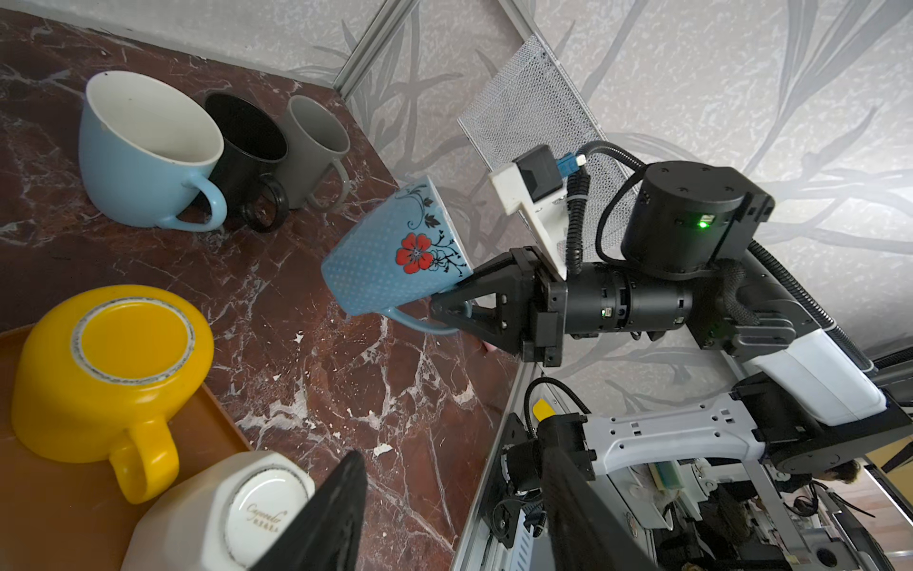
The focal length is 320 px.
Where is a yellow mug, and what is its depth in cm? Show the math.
Position in the image: (115, 359)
Opposite edges: (84, 462), (138, 285)
Size in the image = √((138 − 84)² + (462 − 285)²) = 185 px
Real size ≈ 11.1 cm
Distance from the camera = focal length × real size / size in the image = 320 × 11.1 / 185 = 19.2 cm
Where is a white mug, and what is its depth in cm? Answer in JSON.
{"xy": [220, 518], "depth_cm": 16.8}
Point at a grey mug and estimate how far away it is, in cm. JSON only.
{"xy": [309, 143], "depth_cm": 37.7}
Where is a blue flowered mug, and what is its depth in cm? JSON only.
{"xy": [397, 258], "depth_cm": 22.7}
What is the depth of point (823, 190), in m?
0.521
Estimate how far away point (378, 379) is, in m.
0.430
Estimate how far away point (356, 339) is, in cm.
43.3
